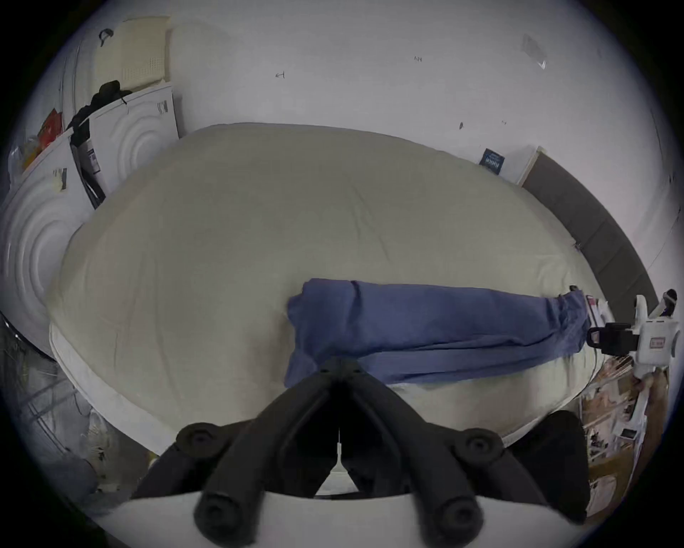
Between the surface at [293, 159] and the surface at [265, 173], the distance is 10 centimeters.
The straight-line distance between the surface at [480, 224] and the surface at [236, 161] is 64 centimeters.
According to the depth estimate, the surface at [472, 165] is 71 centimeters from the camera.
